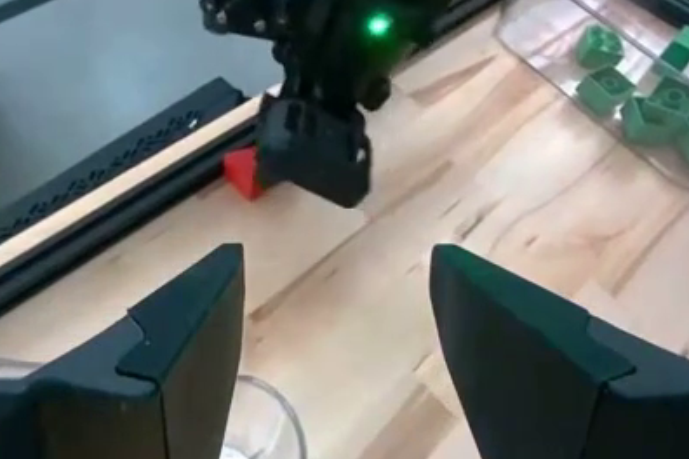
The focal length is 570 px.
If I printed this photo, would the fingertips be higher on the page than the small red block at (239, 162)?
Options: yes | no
no
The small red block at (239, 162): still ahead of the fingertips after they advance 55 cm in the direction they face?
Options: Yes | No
No
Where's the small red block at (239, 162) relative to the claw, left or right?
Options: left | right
left
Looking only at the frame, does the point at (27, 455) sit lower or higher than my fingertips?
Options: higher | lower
lower
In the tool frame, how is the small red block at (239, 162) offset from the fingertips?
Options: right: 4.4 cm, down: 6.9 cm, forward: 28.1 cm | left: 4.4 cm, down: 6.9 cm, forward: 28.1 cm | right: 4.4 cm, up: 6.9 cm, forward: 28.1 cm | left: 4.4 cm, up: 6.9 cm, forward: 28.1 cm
left: 4.4 cm, down: 6.9 cm, forward: 28.1 cm
